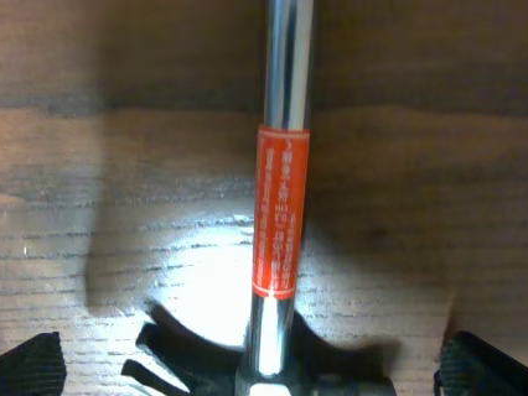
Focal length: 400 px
Centering the tool tip on the hammer calls for a sideways translation of 0.8 cm right.
